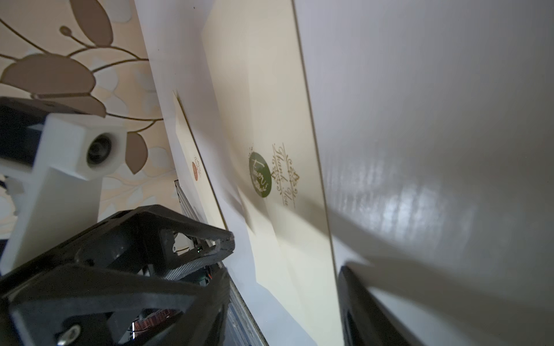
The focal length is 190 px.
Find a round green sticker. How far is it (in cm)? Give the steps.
Position in the image: (260, 174)
Edges: (254, 152), (265, 196)
Span in the image = √((265 - 254)² + (196 - 152)²) = 45 px
Physical span ≈ 3.1 cm
Distance from the camera = focal length × physical span / span in the image = 190 × 3.1 / 45 = 13.1 cm
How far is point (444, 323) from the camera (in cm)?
6.5
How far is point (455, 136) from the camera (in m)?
0.050
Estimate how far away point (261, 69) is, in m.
0.102
